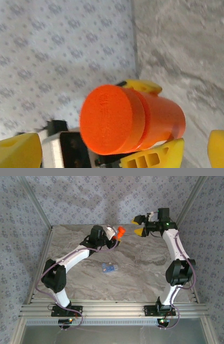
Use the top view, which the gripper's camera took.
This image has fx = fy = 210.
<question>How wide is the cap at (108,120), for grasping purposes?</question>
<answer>5.1 cm</answer>
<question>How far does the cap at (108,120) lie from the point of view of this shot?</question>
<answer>15.1 cm</answer>
